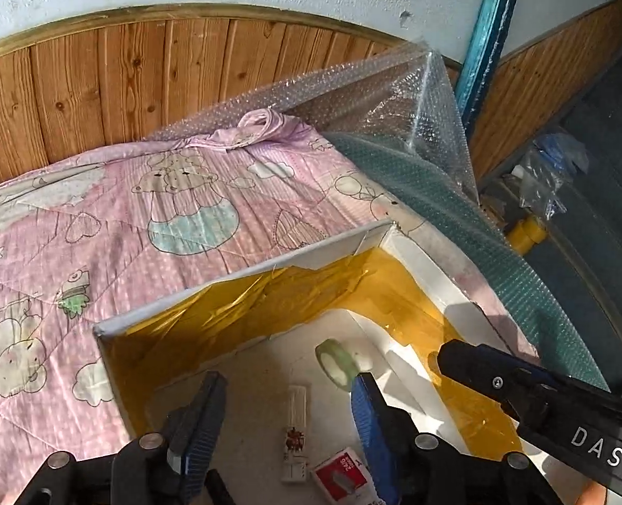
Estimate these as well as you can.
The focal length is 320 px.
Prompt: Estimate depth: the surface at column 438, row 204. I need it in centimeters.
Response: 54.7 centimeters

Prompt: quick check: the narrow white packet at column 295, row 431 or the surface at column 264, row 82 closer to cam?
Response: The narrow white packet at column 295, row 431

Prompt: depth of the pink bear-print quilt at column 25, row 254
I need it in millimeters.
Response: 263 millimeters

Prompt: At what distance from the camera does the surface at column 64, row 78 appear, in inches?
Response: 11.1 inches

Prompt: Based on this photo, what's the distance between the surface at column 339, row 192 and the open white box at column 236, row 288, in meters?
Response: 0.306 meters

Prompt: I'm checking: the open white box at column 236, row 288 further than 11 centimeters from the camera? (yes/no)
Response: Yes

